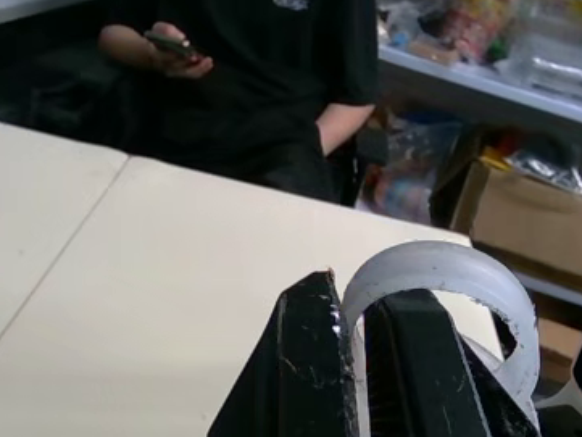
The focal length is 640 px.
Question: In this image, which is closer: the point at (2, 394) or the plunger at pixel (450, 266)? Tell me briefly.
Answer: Closer: the plunger at pixel (450, 266)

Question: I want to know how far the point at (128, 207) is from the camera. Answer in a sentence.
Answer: Its depth is about 62.0 cm.

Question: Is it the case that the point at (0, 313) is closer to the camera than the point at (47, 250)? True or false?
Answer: True.

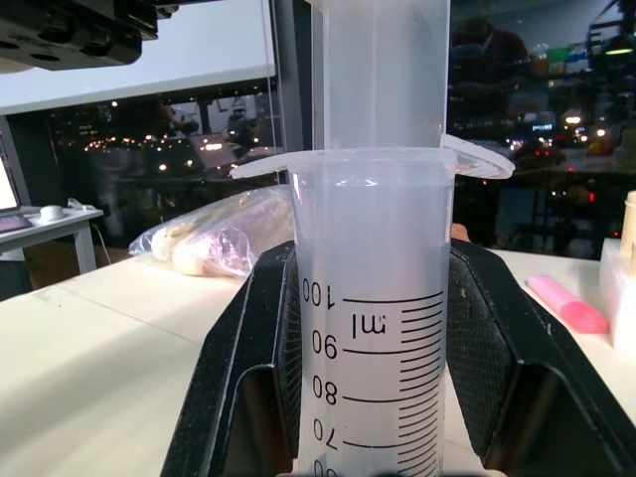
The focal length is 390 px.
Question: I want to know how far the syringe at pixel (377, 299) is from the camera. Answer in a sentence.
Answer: Its depth is about 7.3 cm.

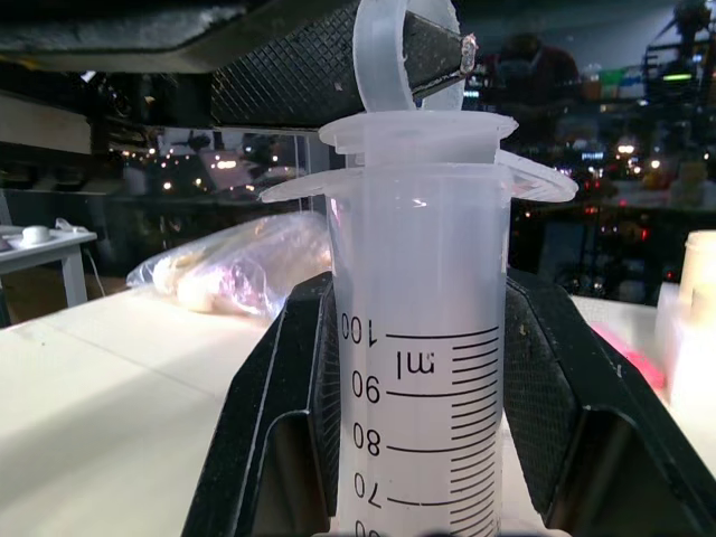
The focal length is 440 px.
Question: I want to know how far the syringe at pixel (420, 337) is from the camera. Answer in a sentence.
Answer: Its depth is about 7.5 cm.

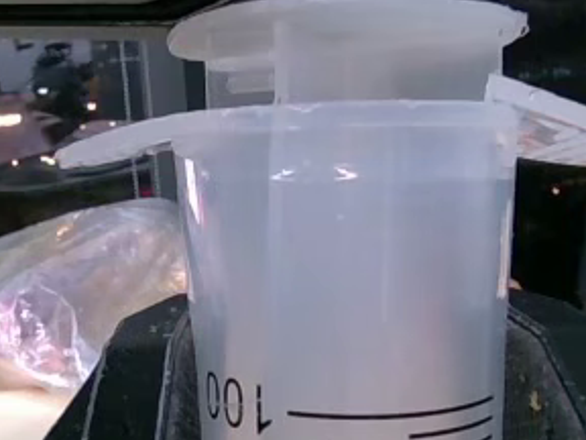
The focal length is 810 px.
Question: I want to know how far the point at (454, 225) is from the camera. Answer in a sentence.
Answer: Its depth is about 7.5 cm.

